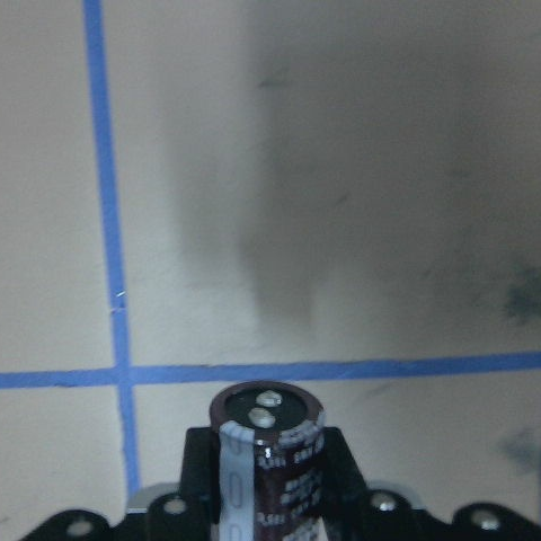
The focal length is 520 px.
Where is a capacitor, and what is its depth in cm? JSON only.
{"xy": [267, 423], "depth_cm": 13.4}
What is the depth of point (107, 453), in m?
0.314
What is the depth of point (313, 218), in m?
0.284
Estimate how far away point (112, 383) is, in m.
0.307
